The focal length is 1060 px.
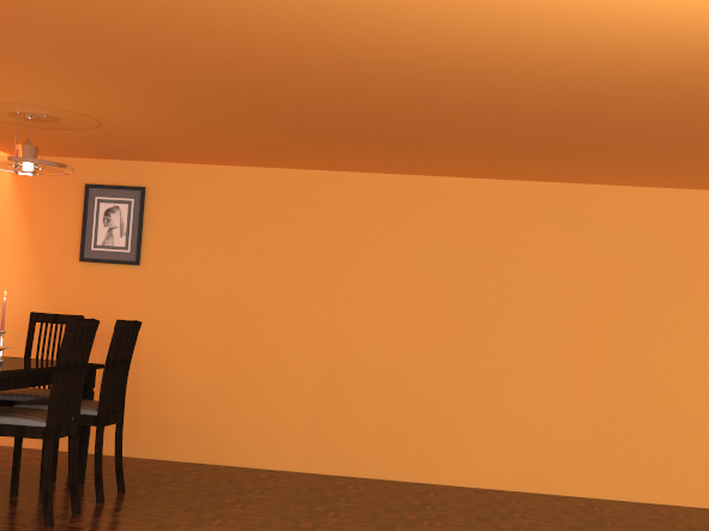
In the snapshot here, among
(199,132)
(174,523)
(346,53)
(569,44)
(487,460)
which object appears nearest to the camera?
(569,44)

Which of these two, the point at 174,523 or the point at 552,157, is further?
the point at 552,157

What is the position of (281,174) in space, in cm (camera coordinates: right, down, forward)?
(-42, -52, 608)

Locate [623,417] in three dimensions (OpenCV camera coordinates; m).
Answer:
(1.46, 0.83, 5.81)

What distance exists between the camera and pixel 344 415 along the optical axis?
5.96 meters

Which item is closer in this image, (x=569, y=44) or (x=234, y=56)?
(x=569, y=44)

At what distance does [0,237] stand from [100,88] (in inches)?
93.2

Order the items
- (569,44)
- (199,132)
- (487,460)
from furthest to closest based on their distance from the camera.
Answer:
(487,460), (199,132), (569,44)

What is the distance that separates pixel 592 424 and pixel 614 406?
0.52ft

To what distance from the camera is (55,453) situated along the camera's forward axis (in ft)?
16.5

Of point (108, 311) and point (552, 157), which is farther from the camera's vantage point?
point (108, 311)

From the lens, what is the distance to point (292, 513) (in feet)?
15.3

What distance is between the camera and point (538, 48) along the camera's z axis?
322cm

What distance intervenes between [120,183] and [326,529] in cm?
270

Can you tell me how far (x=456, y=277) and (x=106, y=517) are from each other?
2.49 m

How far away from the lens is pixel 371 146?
16.9 ft

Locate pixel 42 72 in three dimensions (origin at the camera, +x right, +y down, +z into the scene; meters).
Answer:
(-1.17, -0.73, 3.98)

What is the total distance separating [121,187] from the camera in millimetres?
6149

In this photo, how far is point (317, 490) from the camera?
535 cm

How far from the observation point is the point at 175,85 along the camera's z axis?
4.07 m

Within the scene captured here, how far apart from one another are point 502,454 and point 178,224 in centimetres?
225

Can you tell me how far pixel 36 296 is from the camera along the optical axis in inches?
244

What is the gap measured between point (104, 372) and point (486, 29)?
2444 millimetres
